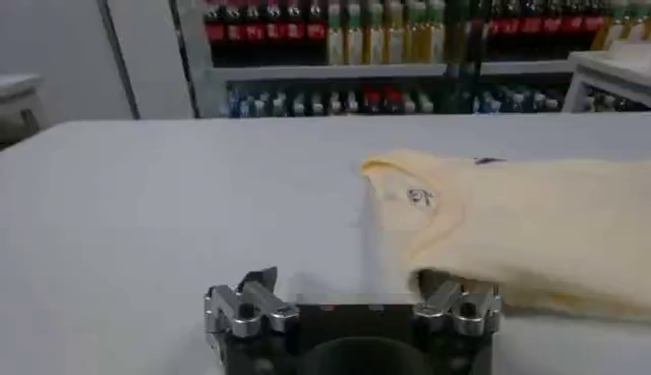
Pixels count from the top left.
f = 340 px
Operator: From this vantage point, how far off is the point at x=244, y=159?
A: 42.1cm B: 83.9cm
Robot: A
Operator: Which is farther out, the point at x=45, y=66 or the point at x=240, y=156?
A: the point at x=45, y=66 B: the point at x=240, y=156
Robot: A
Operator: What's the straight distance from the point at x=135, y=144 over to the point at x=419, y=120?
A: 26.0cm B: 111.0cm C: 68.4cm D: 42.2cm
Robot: D
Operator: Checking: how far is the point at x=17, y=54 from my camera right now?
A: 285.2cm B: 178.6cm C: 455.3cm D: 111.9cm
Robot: B
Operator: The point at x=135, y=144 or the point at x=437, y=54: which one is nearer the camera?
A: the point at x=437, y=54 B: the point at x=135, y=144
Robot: B
